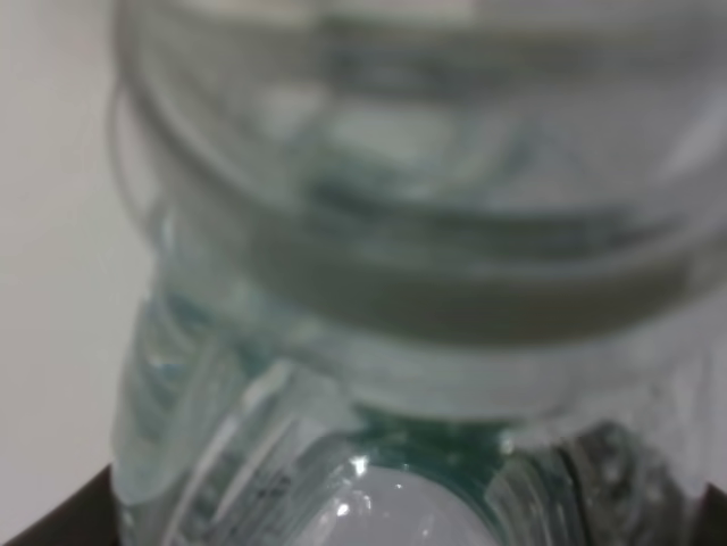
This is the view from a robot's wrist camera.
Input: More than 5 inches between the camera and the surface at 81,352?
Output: yes
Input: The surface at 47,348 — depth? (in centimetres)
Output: 25 centimetres
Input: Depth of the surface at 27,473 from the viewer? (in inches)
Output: 11 inches
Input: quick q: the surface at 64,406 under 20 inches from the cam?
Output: yes
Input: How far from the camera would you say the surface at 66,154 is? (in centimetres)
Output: 20 centimetres
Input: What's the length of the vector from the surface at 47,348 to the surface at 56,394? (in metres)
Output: 0.03 metres
